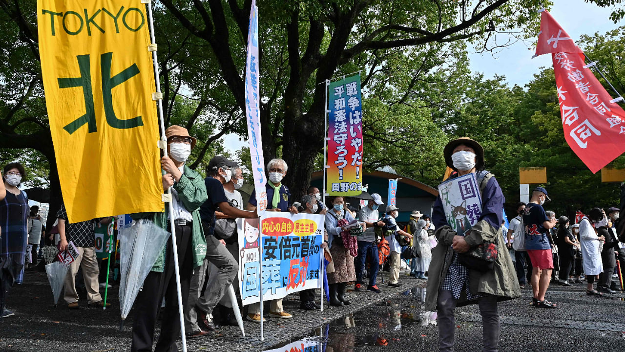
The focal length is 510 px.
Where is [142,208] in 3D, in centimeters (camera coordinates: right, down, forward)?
(-127, 24, 382)

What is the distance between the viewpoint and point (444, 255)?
445cm

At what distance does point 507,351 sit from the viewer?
17.0 feet

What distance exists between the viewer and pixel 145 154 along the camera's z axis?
152 inches

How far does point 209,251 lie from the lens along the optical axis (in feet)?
18.1

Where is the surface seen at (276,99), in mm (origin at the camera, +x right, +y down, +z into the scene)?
(-1441, -3046, 20219)

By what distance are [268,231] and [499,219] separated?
304 cm

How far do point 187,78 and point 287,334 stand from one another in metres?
16.4

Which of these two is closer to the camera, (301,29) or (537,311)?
(537,311)

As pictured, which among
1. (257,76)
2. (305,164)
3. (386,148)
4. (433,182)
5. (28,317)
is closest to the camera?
(257,76)

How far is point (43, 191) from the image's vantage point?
19641 mm

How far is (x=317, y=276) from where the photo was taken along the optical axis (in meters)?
7.59

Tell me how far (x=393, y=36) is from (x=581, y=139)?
931 cm

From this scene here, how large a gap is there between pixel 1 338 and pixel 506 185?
33160 mm

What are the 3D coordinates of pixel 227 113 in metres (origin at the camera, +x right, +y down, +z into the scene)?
(-3.74, -2.76, 22.42)

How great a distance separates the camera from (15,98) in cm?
2030

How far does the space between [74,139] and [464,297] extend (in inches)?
132

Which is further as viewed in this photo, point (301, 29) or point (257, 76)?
point (301, 29)

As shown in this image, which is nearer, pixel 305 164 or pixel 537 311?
pixel 537 311

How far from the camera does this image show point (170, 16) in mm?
16984

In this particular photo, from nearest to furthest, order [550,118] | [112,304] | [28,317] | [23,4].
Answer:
1. [28,317]
2. [112,304]
3. [23,4]
4. [550,118]

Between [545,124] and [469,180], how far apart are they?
89.6ft

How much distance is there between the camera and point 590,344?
5582 mm
